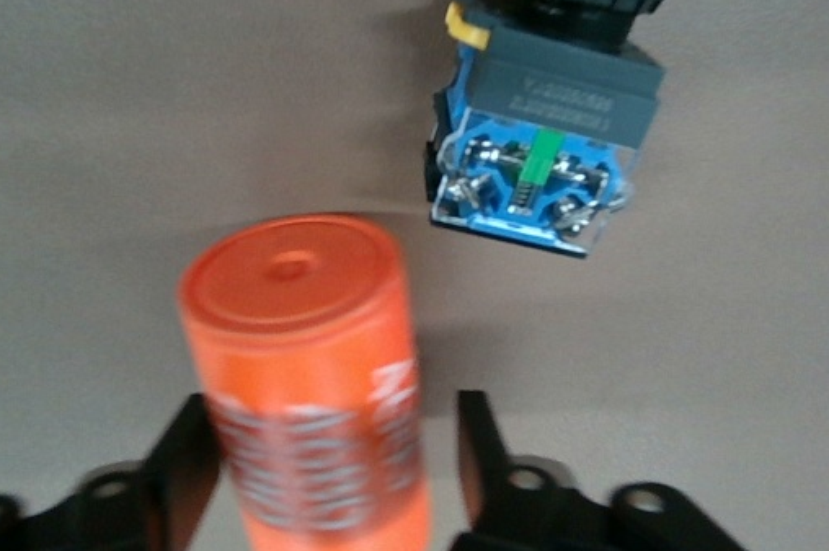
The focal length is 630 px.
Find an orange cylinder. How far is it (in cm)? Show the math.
Location: (296, 305)
Endpoints: (211, 409), (417, 384)
Span in the image = sqrt((417 - 211)**2 + (409 - 384)**2) = 208 px
True span ~ 4.0 cm
Depth = focal length * true span / span in the image = 630 * 4.0 / 208 = 12.1 cm
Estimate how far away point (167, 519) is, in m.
0.120
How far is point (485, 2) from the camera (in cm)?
11.8
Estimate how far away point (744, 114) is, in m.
0.140
